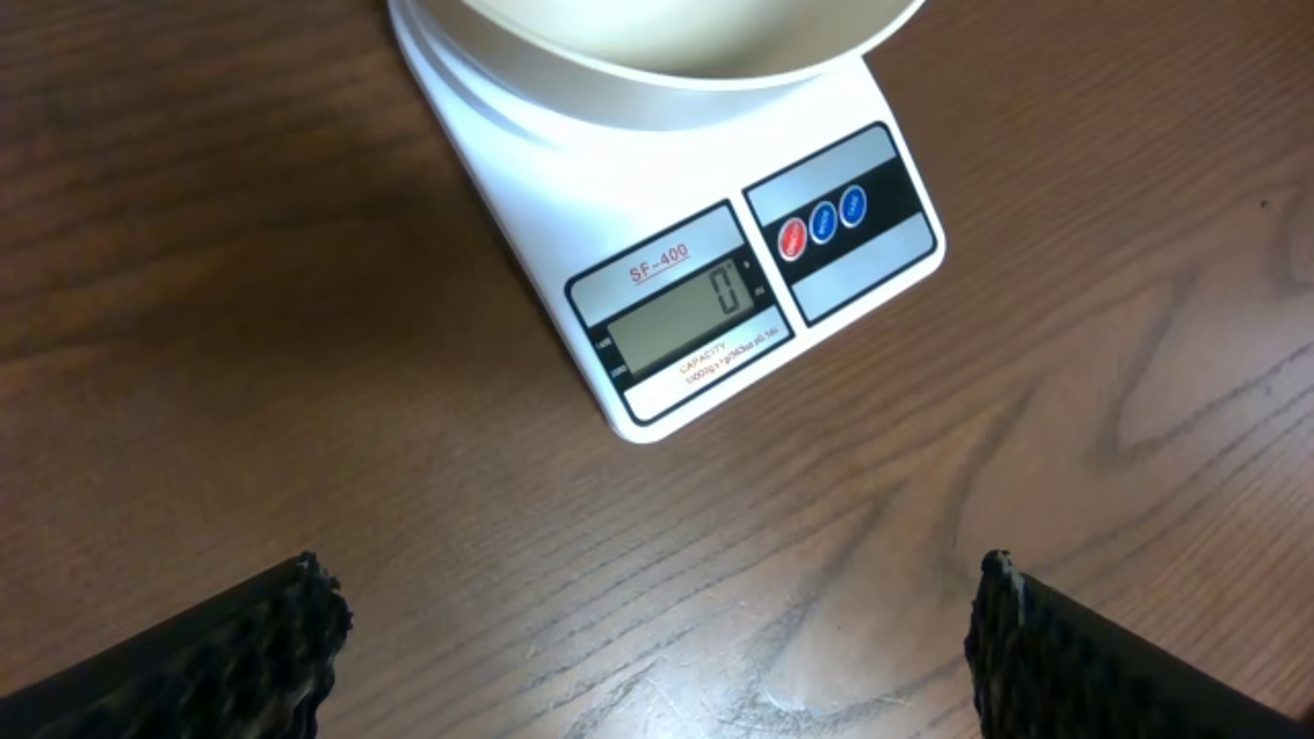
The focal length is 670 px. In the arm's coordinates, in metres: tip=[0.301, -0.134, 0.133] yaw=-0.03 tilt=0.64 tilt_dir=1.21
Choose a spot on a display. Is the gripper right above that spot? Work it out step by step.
Display: pixel (701, 306)
Spot straight below the gripper: (563, 526)
Error right in the picture ≈ 0.043 m
Error up in the picture ≈ 0.075 m
Picture right, in the arm's axes = (cos(yaw), sin(yaw)) = (cos(-0.03), sin(-0.03)) = (1.000, -0.030)
Picture up, in the arm's axes = (-sin(yaw), cos(yaw)) = (0.030, 1.000)
Move = error right * picture right + error up * picture up = 0.043 * (1.000, -0.030) + 0.075 * (0.030, 1.000) = (0.045, 0.074) m
Goal = tip + move = (0.301, -0.134) + (0.045, 0.074) = (0.346, -0.060) m
Length of the move = sqrt(0.045^2 + 0.074^2) = 0.087 m
Lined up (within 0.02 m)? 0.087 >= 0.02, so no
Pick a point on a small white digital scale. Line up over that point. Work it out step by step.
Small white digital scale: pixel (713, 239)
Spot straight below the gripper: (563, 526)
Error right in the picture ≈ 0.046 m
Error up in the picture ≈ 0.098 m
Picture right, in the arm's axes = (cos(yaw), sin(yaw)) = (cos(-0.03), sin(-0.03)) = (1.000, -0.030)
Picture up, in the arm's axes = (-sin(yaw), cos(yaw)) = (0.030, 1.000)
Move = error right * picture right + error up * picture up = 0.046 * (1.000, -0.030) + 0.098 * (0.030, 1.000) = (0.049, 0.097) m
Goal = tip + move = (0.301, -0.134) + (0.049, 0.097) = (0.350, -0.037) m
Length of the move = sqrt(0.049^2 + 0.097^2) = 0.109 m
Lined up to begin with (within 0.02 m)? 0.109 >= 0.02, so no
